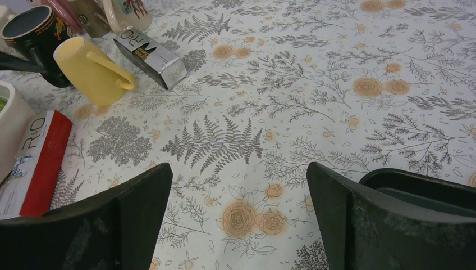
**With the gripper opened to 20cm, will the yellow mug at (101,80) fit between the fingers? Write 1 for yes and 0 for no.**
1

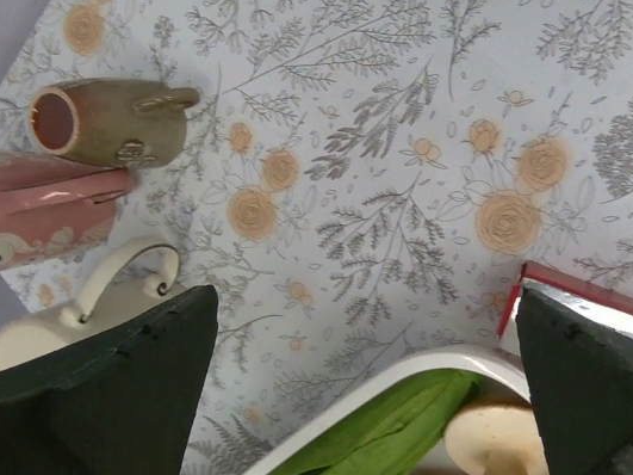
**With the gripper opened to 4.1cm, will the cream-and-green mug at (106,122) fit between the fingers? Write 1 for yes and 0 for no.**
0

